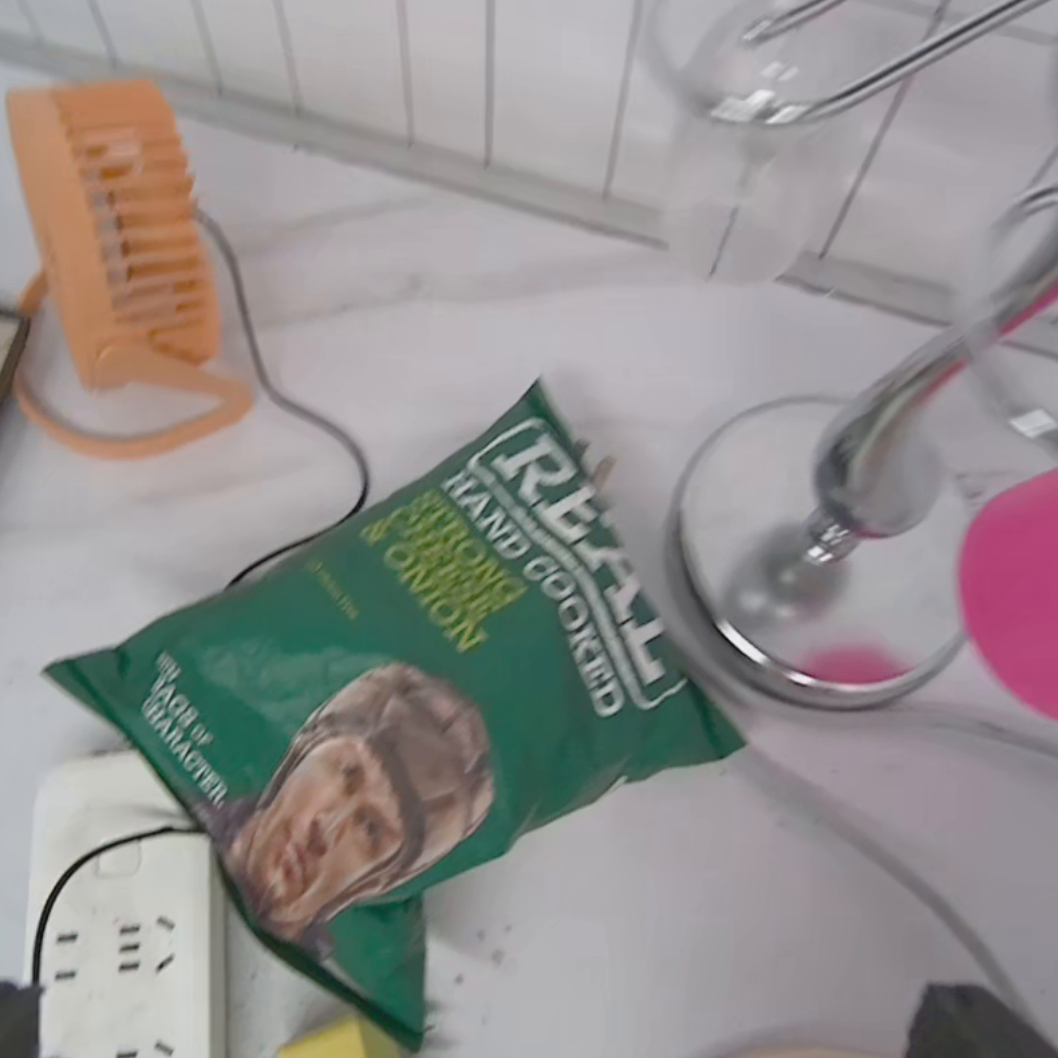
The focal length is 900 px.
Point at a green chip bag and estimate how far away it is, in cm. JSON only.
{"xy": [433, 682], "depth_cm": 33.5}
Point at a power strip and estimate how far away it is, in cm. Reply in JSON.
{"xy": [130, 1023], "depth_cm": 35.2}
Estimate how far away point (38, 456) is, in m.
0.47
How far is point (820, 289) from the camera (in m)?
0.51
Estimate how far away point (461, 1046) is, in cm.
36.9
